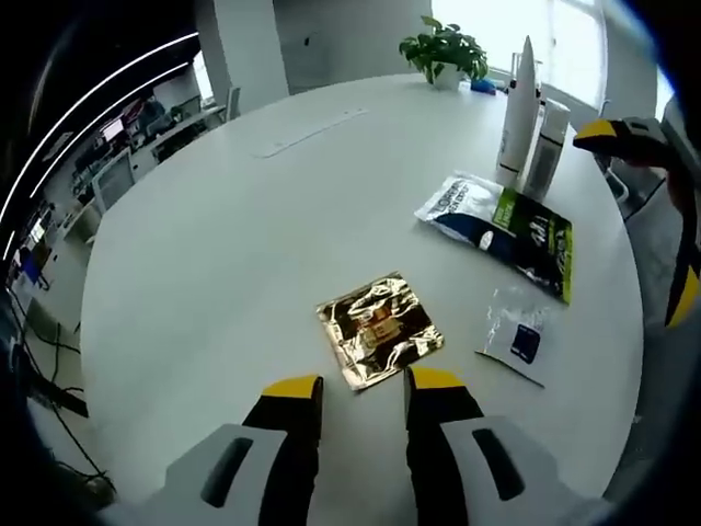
Pixel (291, 180) is less than 20 cm from camera, true?
No

Say how far pixel (287, 289) is from pixel (263, 158). Give it in cm. Digits only.
28

Estimate the camera's range to pixel (312, 322). Give it in cm. Digits only.
15

From this vantage point, how far off is pixel (535, 290)? Give it in cm. Digits only.
14

Pixel (456, 190) and pixel (287, 289): which of them is farther from the lens?
pixel (456, 190)

closer one? pixel (263, 158) / pixel (466, 299)
pixel (466, 299)

